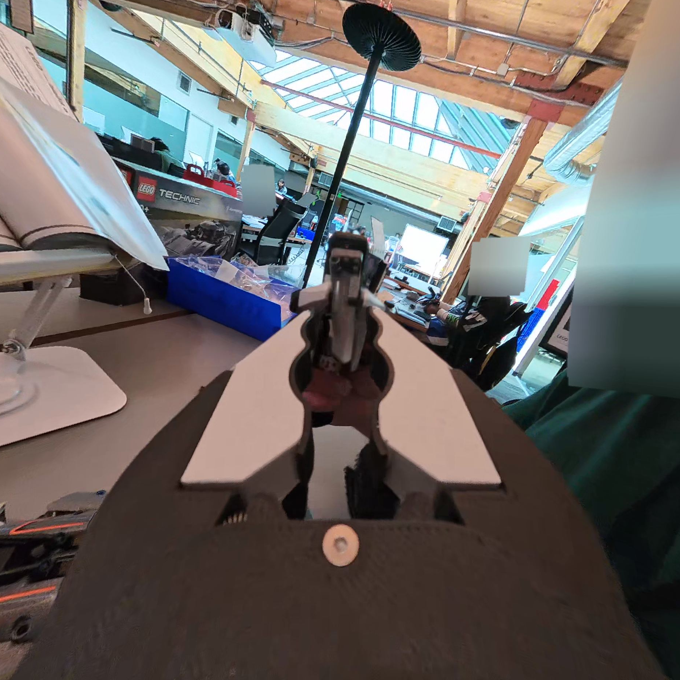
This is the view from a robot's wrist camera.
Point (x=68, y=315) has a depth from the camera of 51.1 centimeters.
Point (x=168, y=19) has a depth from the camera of 443.1 centimeters.
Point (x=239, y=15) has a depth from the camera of 346.0 centimeters.
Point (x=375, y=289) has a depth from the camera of 205.7 centimeters.
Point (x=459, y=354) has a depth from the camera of 208.2 centimeters.
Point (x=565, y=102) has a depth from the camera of 320.6 centimeters.
